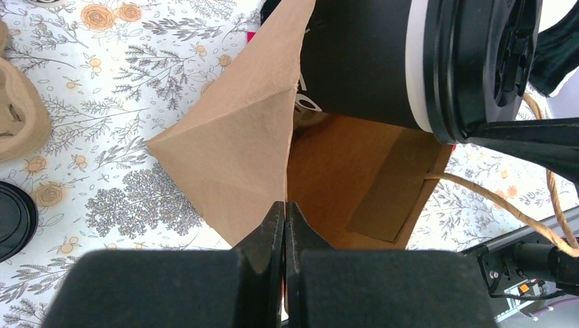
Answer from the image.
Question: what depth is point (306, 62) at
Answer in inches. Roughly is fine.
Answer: 6in

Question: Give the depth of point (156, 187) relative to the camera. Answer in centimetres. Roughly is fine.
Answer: 38cm

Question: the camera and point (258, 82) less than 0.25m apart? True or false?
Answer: true

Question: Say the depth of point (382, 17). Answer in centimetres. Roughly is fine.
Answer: 11cm

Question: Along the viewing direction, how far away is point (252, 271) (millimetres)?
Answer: 42mm

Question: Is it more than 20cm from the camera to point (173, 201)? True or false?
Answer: true

